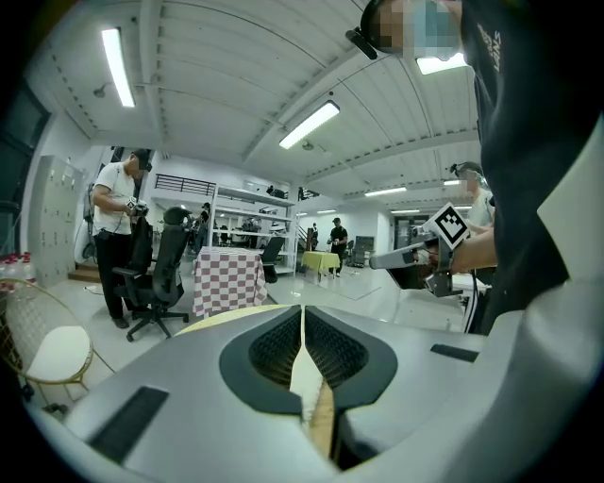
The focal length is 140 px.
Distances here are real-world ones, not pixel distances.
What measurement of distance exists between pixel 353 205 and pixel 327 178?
6.643 ft

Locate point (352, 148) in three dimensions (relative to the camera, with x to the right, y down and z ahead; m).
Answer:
(1.030, -1.846, 2.599)

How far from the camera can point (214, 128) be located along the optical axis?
2063 millimetres

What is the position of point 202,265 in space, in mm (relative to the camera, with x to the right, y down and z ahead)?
(-917, 260, 1134)

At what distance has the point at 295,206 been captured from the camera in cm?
374.6

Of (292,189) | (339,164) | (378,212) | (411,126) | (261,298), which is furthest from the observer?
(378,212)

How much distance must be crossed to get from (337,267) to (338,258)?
0.711ft

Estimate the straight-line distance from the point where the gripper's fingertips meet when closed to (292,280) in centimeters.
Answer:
321.7

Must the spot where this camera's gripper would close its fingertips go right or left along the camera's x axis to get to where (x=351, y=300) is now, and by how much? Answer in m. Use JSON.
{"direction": "right", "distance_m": 0.823}

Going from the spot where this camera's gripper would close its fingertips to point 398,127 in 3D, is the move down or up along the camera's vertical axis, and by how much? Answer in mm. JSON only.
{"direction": "up", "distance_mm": 1874}

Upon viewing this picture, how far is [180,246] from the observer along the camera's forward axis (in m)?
1.056

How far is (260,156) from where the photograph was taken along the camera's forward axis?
10.156ft

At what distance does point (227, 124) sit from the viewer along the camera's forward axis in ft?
6.536

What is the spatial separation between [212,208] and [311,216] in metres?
4.736

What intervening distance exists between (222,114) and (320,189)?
3.486m

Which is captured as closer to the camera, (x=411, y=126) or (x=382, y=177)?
(x=411, y=126)

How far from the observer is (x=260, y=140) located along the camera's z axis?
2.272m

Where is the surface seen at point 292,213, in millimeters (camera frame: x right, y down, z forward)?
(-293, -644, 3840)

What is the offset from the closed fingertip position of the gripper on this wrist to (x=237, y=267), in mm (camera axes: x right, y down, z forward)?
(-662, 250, 1225)

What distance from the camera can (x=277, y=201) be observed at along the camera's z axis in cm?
328.5

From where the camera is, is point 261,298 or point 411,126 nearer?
point 261,298

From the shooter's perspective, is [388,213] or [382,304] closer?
[382,304]

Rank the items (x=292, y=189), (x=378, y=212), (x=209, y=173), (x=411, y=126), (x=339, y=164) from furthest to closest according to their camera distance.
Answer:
(x=209, y=173), (x=378, y=212), (x=292, y=189), (x=339, y=164), (x=411, y=126)

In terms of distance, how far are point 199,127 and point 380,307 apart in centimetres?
453.4

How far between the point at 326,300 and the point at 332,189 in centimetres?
386.0

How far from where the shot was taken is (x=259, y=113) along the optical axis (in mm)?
1807

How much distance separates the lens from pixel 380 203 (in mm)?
5085
